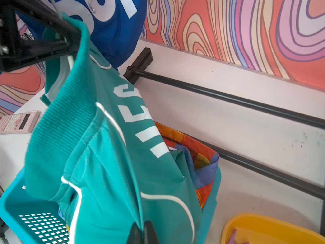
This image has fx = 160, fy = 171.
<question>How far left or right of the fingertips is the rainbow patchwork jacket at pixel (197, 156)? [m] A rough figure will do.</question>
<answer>0.09 meters to the right</answer>
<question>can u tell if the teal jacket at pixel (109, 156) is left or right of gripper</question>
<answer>left</answer>
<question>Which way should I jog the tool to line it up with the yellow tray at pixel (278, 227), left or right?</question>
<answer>right</answer>
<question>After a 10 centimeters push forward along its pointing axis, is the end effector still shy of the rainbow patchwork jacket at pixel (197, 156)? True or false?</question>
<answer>true</answer>
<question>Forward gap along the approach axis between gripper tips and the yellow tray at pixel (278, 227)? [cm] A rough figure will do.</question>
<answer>11 centimeters</answer>
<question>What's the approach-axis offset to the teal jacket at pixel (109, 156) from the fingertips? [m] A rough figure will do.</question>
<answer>0.04 meters</answer>
